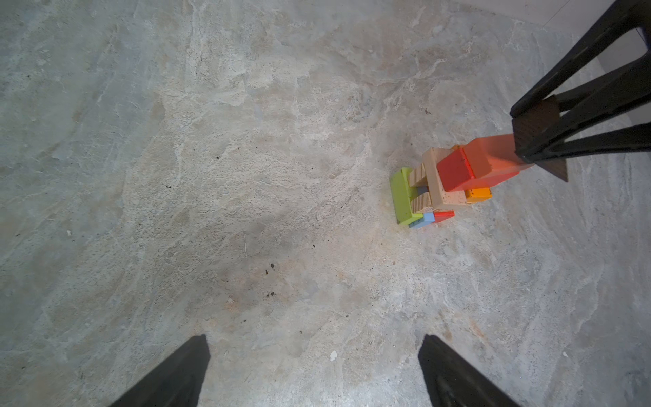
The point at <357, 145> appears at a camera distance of 310 millimeters.
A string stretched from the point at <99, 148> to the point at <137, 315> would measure 167 millimeters.
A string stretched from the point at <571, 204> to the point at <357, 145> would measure 373 millimeters.
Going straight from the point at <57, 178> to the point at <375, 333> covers 351 millimeters.
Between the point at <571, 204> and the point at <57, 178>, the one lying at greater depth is the point at <571, 204>.
